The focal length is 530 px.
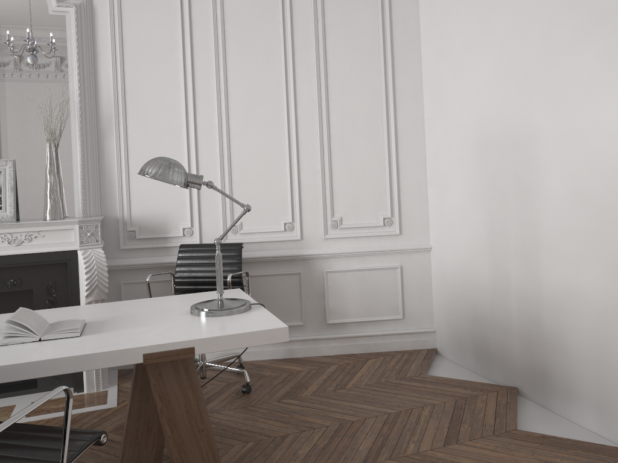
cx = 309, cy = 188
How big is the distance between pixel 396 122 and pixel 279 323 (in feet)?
7.82

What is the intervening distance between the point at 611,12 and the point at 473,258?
5.68 feet

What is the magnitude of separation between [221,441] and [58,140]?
2392 millimetres

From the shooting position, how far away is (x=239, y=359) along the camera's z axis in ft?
12.3

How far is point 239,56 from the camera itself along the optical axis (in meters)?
4.03

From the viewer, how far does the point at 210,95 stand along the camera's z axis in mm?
4010

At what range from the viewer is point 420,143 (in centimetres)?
411

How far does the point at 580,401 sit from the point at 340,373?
4.89 feet

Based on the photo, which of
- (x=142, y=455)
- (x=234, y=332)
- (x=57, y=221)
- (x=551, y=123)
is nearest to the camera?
(x=234, y=332)

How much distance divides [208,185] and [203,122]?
174 centimetres

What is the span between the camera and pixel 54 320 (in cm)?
234

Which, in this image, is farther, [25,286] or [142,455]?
[25,286]

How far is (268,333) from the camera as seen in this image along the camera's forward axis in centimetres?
203

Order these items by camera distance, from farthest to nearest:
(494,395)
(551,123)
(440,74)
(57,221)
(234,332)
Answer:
(440,74) → (57,221) → (494,395) → (551,123) → (234,332)

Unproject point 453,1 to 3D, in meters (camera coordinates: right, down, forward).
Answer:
(1.00, -1.29, 3.69)

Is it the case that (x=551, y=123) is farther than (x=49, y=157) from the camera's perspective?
No

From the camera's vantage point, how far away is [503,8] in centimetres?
323

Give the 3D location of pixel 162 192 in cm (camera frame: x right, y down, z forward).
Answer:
(-109, 3, 399)

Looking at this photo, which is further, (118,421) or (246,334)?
(118,421)

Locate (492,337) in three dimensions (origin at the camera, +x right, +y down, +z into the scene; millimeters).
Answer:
(1189, 973, 3464)

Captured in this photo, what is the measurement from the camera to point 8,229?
3.38m

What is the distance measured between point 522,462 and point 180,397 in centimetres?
156

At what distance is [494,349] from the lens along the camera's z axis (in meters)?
3.45
